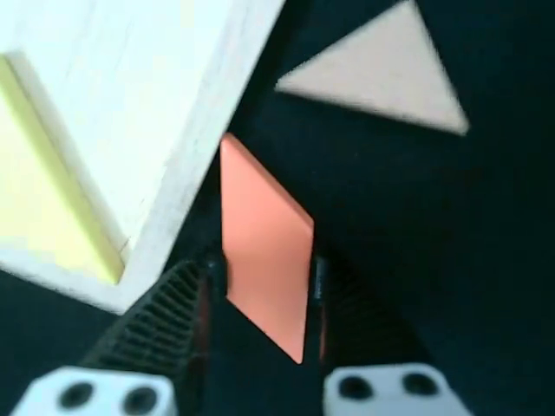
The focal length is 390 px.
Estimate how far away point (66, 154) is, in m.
0.108
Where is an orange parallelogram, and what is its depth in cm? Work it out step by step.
Pixel: (264, 250)
Edge pixels: (223, 249), (312, 247)
Size in the image = sqrt((312 - 223)^2 + (249 - 247)^2) = 89 px
True size ≈ 2.6 cm
Depth = focal length * true size / size in the image = 390 * 2.6 / 89 = 11.4 cm
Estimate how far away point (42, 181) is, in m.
0.105
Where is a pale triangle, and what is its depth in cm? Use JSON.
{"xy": [381, 74], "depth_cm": 10.0}
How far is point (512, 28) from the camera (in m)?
0.096
